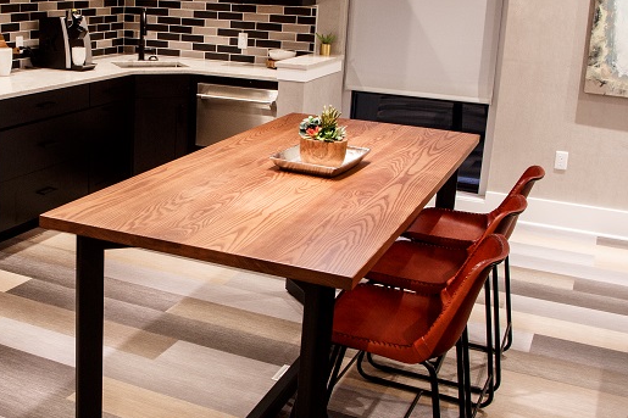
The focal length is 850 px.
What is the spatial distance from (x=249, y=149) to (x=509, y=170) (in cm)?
266

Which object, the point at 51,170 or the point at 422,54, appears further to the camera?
the point at 422,54

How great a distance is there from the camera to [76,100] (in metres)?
4.98

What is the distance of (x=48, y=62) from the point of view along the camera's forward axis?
5408 millimetres

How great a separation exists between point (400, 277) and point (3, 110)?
2416mm

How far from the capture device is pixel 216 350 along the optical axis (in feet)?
12.1

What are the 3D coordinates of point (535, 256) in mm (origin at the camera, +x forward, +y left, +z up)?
(5320, -1234, -260)

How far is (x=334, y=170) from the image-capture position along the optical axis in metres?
3.24

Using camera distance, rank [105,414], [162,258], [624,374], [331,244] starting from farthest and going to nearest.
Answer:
[162,258]
[624,374]
[105,414]
[331,244]

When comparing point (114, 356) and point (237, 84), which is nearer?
point (114, 356)

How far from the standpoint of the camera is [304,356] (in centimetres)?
235

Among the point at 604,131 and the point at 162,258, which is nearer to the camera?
the point at 162,258

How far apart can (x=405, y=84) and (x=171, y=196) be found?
342cm

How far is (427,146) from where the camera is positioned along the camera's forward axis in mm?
3939

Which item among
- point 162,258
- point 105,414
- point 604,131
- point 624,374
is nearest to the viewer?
point 105,414

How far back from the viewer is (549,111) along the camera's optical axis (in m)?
5.67

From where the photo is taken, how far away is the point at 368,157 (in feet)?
11.9

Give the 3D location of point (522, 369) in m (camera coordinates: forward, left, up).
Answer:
(3.83, -0.83, -0.65)

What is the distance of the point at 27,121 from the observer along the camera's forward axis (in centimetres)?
458

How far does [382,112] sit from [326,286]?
13.1ft

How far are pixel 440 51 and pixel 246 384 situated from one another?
3121 mm

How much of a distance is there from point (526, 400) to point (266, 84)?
8.60 feet

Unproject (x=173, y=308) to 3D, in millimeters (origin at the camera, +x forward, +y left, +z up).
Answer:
(4093, 677, -481)
